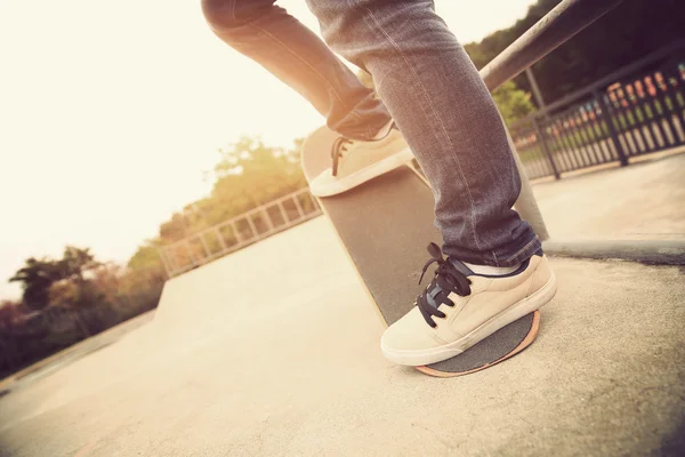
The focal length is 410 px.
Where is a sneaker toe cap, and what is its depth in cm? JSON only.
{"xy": [409, 334], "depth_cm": 63.3}
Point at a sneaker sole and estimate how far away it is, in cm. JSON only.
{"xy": [478, 331], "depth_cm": 60.8}
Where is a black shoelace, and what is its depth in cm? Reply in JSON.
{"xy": [441, 286], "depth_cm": 62.6}
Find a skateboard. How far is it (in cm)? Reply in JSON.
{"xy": [400, 249], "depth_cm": 82.3}
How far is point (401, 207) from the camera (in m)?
0.835
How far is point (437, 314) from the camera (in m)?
0.612
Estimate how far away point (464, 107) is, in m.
0.534
